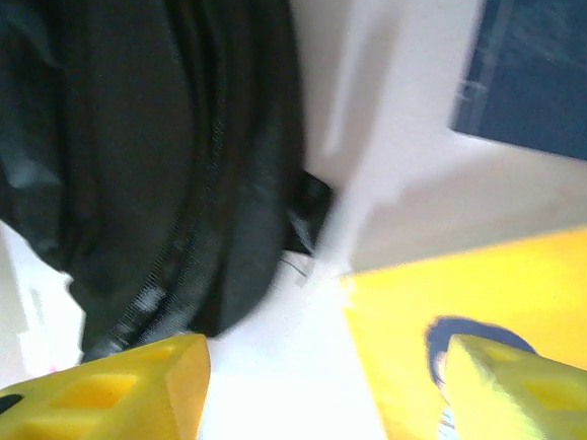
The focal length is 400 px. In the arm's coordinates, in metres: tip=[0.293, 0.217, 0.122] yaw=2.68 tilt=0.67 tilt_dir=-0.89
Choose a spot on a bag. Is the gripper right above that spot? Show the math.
Bag: pixel (195, 208)
Where the gripper would land: (458, 254)
Gap right in the picture ≈ -0.113 m
Gap up in the picture ≈ 0.014 m
Picture right, in the arm's axes = (cos(yaw), sin(yaw)) = (cos(2.68), sin(2.68)) = (-0.895, 0.445)
Picture up, in the arm's axes = (-sin(yaw), cos(yaw)) = (-0.445, -0.895)
Move = gap right × picture right + gap up × picture up = -0.113 × (-0.895, 0.445) + 0.014 × (-0.445, -0.895) = (0.095, -0.063) m
New position = tip + move = (0.293, 0.217) + (0.095, -0.063) = (0.388, 0.154) m
Distance to move = √(0.095² + (-0.063)²) = 0.114 m
Lined up (within 0.02 m)? 0.114 ≥ 0.02, so no
